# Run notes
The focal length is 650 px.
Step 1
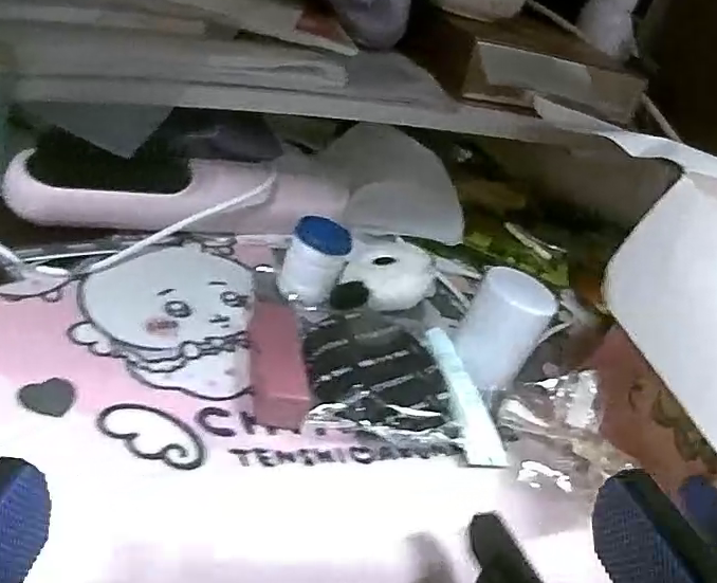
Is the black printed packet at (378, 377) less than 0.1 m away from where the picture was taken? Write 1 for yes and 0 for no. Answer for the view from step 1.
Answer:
0
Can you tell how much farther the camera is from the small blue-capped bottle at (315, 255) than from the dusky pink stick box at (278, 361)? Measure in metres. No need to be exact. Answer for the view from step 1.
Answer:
approx. 0.06 m
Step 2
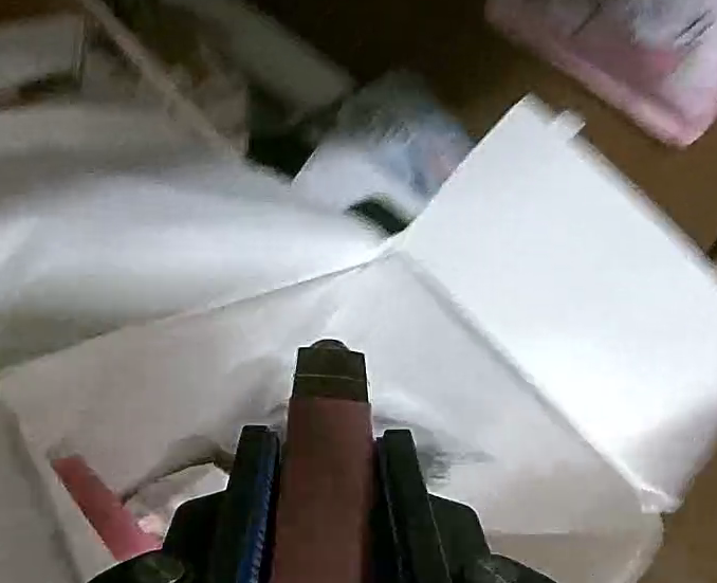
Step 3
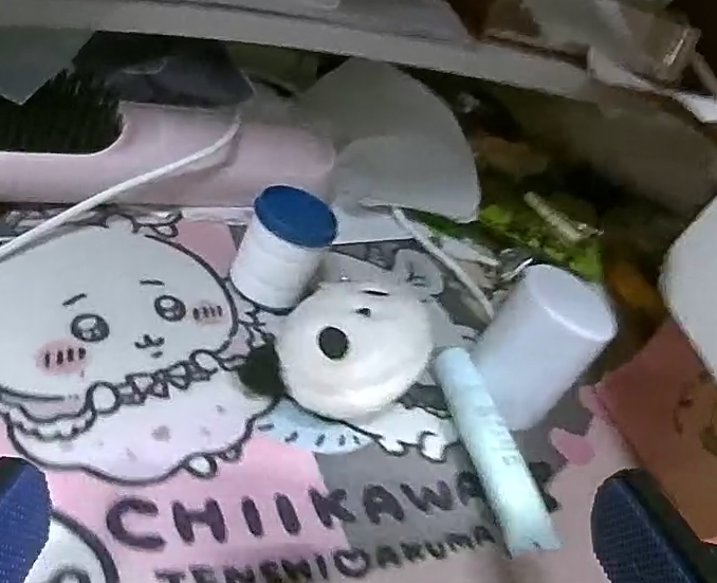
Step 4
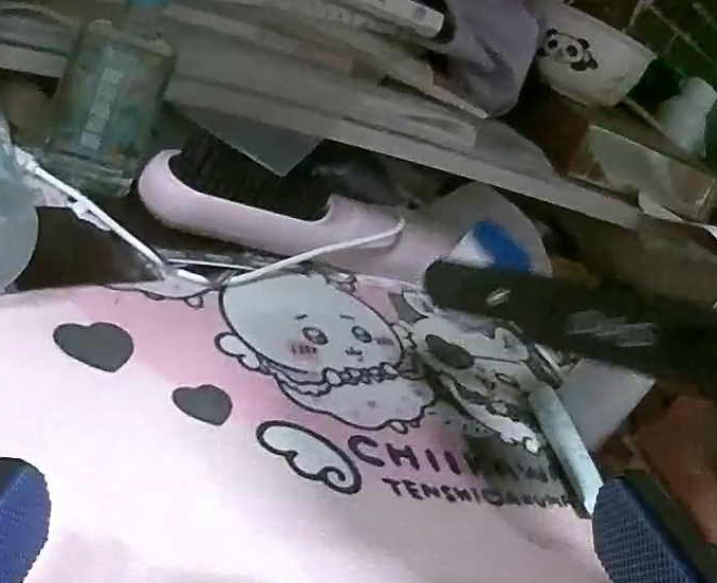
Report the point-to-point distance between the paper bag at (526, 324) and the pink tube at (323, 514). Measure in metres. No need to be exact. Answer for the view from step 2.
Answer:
approx. 0.14 m
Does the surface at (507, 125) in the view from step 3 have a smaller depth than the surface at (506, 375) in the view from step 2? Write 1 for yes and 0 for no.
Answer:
0
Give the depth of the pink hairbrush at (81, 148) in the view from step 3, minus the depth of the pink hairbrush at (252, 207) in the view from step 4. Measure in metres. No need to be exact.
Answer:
-0.10 m
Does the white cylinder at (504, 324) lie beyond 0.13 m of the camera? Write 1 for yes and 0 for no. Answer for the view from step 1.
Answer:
1
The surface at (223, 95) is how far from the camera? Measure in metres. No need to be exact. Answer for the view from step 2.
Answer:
approx. 0.40 m
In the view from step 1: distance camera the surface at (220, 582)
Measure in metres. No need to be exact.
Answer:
approx. 0.18 m
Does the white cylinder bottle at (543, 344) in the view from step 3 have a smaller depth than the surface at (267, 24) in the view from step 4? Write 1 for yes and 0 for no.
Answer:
1
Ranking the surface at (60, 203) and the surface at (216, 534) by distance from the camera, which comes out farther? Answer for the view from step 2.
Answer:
the surface at (60, 203)
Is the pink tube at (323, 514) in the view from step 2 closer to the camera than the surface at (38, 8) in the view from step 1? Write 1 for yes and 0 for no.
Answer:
1
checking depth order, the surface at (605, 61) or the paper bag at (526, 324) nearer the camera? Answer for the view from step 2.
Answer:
the paper bag at (526, 324)
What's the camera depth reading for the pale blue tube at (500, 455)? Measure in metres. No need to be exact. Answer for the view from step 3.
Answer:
approx. 0.21 m
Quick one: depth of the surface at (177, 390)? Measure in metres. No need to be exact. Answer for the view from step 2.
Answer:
approx. 0.20 m
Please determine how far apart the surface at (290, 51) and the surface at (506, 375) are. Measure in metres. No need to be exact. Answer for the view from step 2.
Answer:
approx. 0.43 m
